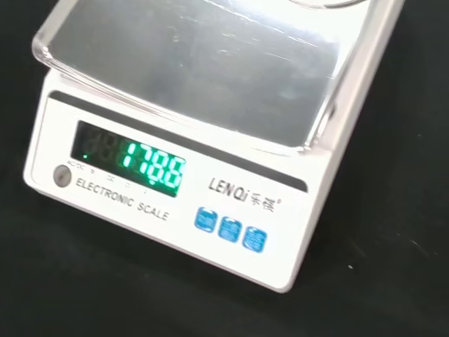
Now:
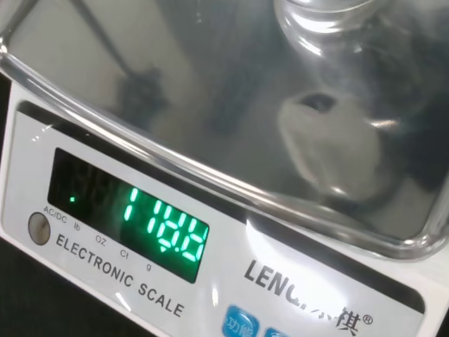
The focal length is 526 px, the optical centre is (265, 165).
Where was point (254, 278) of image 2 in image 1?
[214, 188]
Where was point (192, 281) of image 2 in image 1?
[174, 196]
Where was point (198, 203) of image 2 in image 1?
[177, 147]
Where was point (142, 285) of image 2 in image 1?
[140, 204]
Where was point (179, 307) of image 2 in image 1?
[165, 214]
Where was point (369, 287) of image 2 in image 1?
[279, 182]
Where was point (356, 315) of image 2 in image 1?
[273, 200]
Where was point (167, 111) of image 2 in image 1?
[162, 90]
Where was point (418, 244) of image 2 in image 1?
[302, 148]
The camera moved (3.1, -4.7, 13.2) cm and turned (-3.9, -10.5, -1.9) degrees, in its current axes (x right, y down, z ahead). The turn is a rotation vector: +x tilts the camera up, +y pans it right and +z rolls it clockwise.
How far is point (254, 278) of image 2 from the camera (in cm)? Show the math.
Match in image 1: (214, 188)
Lens distortion: small
Corrected for the turn = (214, 188) rotated by (3.9, 10.5, 1.9) degrees = (311, 152)
Shift in y = 152 − 278 = -126 px
Pixels from centre = 152 − 165 = -13 px
Depth = (focal length × move down − pixels from centre × move ahead) / shift = (526 × (-4.7) − (-13) × 13.2) / (-126) = (-2472.2 − (-171.6)) / (-126) = -2300.6 / (-126) = 18.3 cm
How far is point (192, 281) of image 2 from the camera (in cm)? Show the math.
Match in image 1: (174, 196)
Lens distortion: small
Corrected for the turn = (174, 196) rotated by (3.9, 10.5, 1.9) degrees = (271, 158)
Shift in y = 158 − 281 = -123 px
Pixels from centre = 158 − 165 = -7 px
Depth = (focal length × move down − pixels from centre × move ahead) / shift = (526 × (-4.7) − (-7) × 13.2) / (-123) = (-2472.2 − (-92.4)) / (-123) = -2379.8 / (-123) = 19.3 cm
